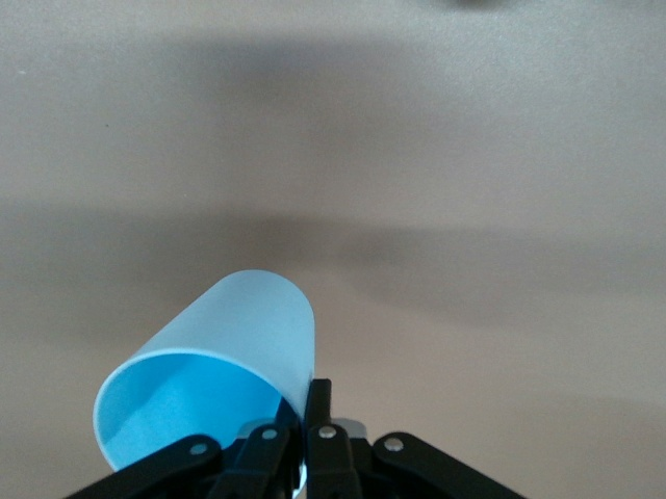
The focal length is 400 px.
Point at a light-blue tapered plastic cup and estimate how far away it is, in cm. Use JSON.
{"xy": [215, 373], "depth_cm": 20.6}
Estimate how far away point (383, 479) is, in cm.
10.6
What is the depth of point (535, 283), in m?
0.275
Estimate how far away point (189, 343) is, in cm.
13.3
